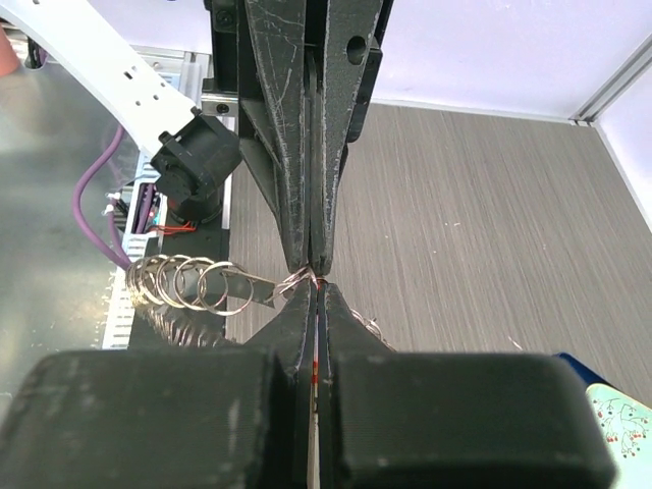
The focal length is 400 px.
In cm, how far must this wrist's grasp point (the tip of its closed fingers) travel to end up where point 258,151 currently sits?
7.5

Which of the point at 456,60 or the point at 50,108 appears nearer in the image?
the point at 50,108

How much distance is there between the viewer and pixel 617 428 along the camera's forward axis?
47.6 centimetres

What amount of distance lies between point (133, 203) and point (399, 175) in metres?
0.381

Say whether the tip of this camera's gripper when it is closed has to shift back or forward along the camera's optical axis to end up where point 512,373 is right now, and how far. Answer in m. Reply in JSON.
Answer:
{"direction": "back", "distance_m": 0.116}

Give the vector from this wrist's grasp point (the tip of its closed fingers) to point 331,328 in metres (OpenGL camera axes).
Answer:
(0.004, -0.002, 0.054)

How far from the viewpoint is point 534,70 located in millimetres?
733

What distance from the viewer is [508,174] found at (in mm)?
668

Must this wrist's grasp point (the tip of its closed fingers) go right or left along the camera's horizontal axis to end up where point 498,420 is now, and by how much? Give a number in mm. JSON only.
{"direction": "right", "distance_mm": 16}

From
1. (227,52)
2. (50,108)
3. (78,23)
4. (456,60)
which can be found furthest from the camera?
(456,60)

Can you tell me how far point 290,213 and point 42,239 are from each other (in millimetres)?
454

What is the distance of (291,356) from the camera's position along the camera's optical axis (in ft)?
0.257

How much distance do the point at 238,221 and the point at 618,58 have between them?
745 mm

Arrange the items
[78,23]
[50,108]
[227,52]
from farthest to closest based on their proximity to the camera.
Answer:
[50,108] > [78,23] > [227,52]

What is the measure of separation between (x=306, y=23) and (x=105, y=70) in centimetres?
31.4

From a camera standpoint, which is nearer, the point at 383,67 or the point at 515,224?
the point at 515,224

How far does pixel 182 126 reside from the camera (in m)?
0.398

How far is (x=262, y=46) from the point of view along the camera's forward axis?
13.1cm

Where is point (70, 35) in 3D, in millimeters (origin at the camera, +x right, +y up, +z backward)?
(-230, 187, -353)

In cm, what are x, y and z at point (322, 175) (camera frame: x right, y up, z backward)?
(-0.2, 2.4, -14.2)

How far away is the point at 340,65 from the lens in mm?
137

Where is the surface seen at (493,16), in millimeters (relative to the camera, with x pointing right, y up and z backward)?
(268, 366, -637)

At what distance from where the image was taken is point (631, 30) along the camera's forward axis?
0.673m

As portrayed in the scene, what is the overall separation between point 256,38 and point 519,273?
0.546m

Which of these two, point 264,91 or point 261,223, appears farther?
point 261,223

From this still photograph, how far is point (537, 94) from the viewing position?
781mm

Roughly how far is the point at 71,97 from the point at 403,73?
0.541 m
